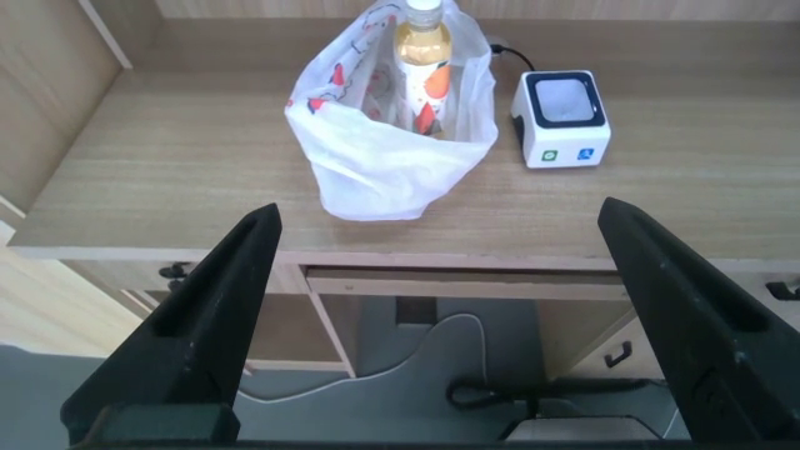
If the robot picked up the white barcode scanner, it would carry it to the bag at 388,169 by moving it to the left in the frame.
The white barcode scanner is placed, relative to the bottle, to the right in this shot.
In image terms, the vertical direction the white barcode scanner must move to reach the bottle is up.
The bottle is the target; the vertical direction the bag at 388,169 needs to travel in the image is up.
